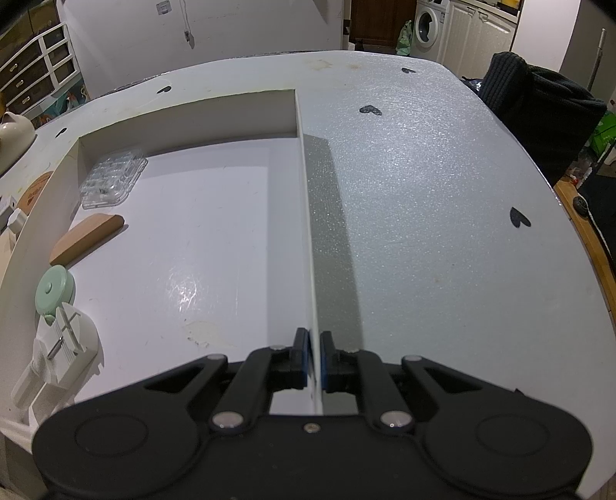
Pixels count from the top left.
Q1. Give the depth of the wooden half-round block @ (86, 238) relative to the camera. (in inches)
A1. about 7.8 in

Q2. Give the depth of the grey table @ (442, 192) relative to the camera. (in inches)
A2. about 9.3 in

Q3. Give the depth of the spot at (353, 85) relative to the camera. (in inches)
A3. about 13.6 in

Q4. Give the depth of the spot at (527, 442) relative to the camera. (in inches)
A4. about 1.5 in

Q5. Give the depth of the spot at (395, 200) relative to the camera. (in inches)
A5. about 9.0 in

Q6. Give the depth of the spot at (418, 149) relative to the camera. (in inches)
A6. about 10.5 in

